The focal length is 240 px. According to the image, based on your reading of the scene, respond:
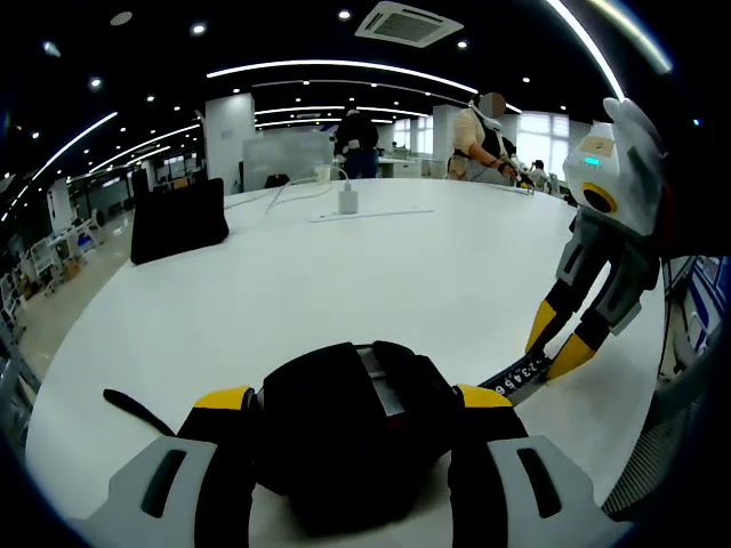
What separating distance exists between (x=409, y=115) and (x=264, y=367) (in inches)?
261.39

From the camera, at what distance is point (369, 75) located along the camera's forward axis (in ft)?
12.065

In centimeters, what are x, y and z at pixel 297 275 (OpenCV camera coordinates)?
(-7.7, -0.2, 29.8)

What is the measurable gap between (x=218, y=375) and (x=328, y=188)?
806 millimetres

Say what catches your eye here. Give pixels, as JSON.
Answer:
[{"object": "black tape measure case", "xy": [344, 458]}]

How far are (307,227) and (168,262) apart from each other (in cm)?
28.7

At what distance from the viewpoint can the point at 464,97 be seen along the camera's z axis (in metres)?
4.191

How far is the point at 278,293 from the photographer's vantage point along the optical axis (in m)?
0.261

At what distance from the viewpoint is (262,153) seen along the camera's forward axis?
102.2cm

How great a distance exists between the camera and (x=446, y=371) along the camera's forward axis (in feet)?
0.553

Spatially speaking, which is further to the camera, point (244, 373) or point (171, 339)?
point (171, 339)

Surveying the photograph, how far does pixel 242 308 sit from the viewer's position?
23.7cm

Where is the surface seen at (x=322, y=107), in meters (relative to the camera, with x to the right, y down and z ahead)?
(-0.911, -4.284, 4.988)

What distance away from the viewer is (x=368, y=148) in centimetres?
262.4

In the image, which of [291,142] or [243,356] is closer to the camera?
[243,356]

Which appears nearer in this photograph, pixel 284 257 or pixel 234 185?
pixel 284 257

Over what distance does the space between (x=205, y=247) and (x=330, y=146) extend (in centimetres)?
93.2

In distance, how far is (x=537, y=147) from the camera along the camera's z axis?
3.839 metres
